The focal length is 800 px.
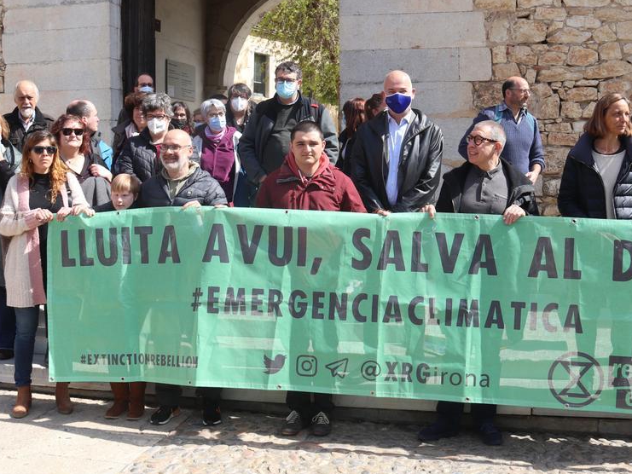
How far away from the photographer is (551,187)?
23.6 feet

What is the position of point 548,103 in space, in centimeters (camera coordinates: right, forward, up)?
(207, 712, 119)

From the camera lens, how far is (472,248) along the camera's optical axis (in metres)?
4.21

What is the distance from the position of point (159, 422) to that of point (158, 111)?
6.80ft

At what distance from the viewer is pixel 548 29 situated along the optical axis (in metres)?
7.07

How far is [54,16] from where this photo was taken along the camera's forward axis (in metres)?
8.36

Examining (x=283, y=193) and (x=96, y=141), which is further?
(x=96, y=141)

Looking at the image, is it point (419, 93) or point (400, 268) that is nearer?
point (400, 268)

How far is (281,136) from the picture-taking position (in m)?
5.55

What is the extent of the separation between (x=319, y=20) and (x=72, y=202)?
15.9 meters

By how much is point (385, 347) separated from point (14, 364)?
229 cm

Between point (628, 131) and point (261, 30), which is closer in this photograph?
point (628, 131)

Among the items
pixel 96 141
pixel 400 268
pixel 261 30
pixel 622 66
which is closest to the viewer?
pixel 400 268

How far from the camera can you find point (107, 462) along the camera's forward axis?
3.96 m

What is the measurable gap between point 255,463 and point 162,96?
2.69 metres

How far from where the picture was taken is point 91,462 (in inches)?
156

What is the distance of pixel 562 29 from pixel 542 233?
3.54 metres

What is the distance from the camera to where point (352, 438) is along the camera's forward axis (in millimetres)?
4331

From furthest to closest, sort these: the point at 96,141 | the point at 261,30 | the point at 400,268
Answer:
the point at 261,30, the point at 96,141, the point at 400,268

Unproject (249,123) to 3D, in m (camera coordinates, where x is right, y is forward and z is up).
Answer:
(-0.47, 5.64, 0.81)

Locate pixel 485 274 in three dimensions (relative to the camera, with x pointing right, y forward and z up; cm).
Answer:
(89, 420, -20)

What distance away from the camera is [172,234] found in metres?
4.46

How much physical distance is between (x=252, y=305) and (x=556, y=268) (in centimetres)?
162
